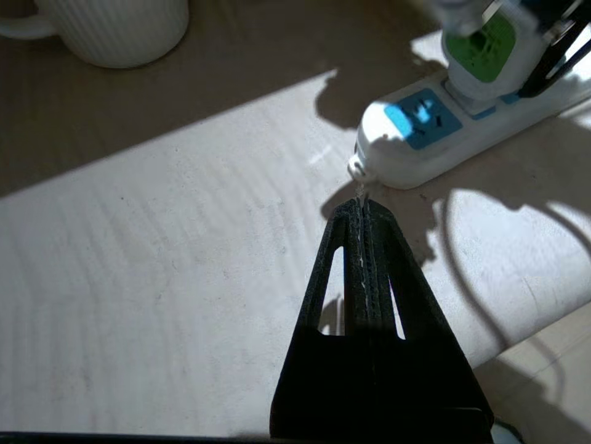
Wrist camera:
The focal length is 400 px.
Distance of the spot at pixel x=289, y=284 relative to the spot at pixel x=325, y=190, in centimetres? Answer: Just about 6.3 cm.
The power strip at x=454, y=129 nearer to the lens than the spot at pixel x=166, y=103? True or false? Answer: True
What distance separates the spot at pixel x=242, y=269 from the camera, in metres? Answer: 0.230 m.
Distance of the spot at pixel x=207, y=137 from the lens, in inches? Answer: About 10.7 in from the camera.
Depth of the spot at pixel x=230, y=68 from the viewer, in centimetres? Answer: About 29.7 cm.
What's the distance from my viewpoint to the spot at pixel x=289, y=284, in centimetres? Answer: It's roughly 22.5 cm from the lens.
